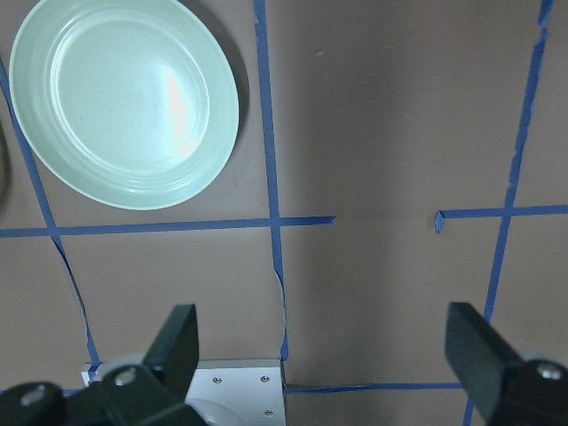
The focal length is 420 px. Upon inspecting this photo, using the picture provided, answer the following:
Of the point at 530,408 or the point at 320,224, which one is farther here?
the point at 320,224

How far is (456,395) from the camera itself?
0.536 meters

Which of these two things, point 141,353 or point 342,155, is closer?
point 342,155

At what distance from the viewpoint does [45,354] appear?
52.1cm

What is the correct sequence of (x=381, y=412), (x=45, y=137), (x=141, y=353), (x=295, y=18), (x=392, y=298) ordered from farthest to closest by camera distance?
(x=381, y=412) → (x=141, y=353) → (x=392, y=298) → (x=45, y=137) → (x=295, y=18)

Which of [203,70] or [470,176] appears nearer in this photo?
[203,70]

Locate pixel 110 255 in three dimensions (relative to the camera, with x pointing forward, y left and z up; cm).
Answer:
(45.5, 19.8, -4.8)

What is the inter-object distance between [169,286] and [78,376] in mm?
200

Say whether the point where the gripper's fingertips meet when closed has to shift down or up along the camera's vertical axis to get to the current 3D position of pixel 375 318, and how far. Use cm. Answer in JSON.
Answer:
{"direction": "down", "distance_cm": 8.6}

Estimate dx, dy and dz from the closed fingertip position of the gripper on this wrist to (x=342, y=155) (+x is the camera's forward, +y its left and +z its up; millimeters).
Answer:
(242, -38, 93)

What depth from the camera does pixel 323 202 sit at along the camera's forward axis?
42.3cm

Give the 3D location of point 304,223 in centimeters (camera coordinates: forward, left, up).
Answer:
(43.4, -1.4, -1.2)

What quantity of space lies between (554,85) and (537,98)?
0.017 meters

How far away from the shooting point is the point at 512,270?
454 millimetres

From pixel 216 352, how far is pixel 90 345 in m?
0.157

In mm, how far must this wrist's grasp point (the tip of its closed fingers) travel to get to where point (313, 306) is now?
329

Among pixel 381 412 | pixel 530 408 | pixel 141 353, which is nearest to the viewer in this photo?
pixel 530 408

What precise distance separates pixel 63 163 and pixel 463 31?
37.9 centimetres

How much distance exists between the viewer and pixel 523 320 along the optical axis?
1.585 feet

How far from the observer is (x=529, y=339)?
0.495 metres

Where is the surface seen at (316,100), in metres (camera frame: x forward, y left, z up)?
(0.379, -0.023, 0.101)

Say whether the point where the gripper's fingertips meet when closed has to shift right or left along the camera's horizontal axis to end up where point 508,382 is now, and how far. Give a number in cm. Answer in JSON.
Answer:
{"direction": "right", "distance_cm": 4.4}

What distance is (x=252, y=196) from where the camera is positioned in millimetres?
421

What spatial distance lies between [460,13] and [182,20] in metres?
0.230

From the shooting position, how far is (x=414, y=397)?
54.0 centimetres

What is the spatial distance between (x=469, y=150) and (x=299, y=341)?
0.947 ft

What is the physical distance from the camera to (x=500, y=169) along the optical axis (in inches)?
15.92
